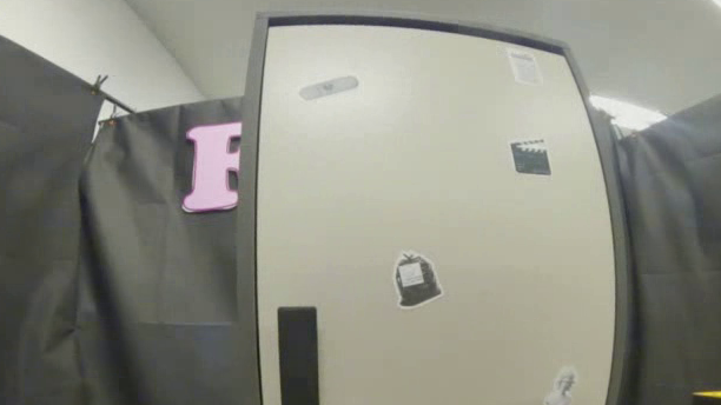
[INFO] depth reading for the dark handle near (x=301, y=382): 9.6 inches
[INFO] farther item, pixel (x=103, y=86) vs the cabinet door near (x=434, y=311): pixel (x=103, y=86)
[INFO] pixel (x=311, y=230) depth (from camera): 12.1 inches
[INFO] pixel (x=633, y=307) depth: 36.0 inches
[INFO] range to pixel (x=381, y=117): 13.6 inches
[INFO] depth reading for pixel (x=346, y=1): 78.1 inches
